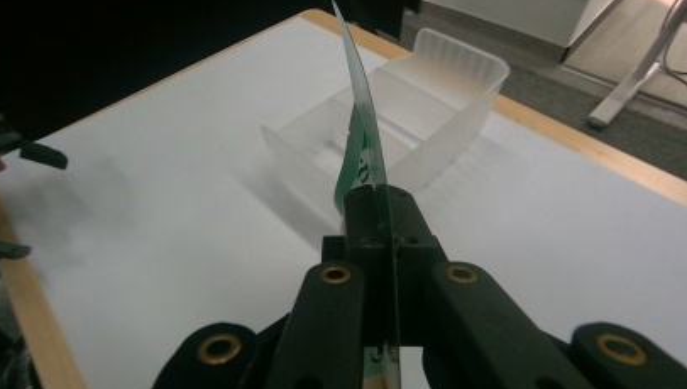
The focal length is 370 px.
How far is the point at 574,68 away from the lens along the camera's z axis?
1.55 metres

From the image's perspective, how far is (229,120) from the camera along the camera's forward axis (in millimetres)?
478

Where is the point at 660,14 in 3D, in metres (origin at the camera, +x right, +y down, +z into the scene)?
(1.536, -0.873, 1.775)

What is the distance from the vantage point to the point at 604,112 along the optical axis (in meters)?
1.33

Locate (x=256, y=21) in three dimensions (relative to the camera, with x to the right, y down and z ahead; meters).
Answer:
(-0.347, -0.692, 1.459)

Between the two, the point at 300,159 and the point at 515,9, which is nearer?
the point at 300,159

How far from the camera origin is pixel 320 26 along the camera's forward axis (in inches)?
24.13

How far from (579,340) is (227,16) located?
1.53m

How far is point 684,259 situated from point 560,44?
4.976 feet

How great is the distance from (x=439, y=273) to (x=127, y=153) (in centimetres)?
47.8

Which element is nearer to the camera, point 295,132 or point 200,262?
point 200,262

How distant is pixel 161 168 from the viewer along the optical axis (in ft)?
1.42

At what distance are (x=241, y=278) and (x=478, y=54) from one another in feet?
1.09

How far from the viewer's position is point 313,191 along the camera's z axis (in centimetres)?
35.8

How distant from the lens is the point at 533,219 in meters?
0.37

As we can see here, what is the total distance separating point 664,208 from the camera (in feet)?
1.22

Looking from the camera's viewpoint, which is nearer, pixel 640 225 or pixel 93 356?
pixel 93 356
